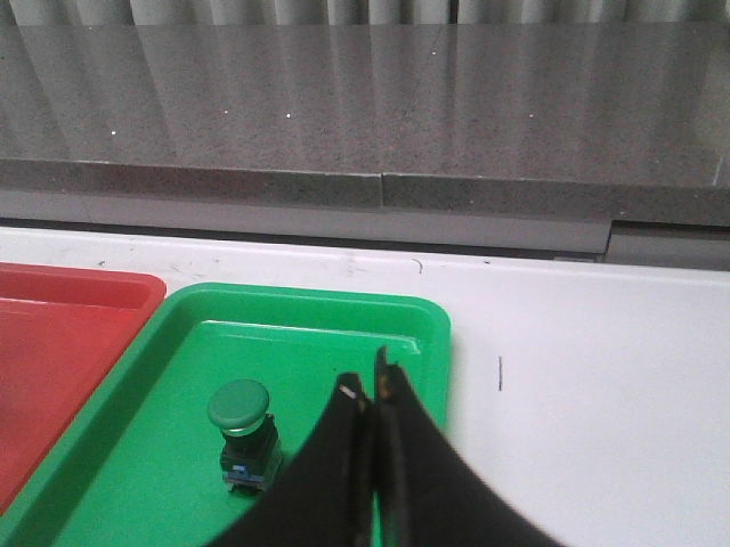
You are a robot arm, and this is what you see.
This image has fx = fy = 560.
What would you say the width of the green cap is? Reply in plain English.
The green cap is roughly 1.4 inches across.
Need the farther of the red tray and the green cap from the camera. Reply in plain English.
For the red tray versus the green cap, the deeper object is the red tray.
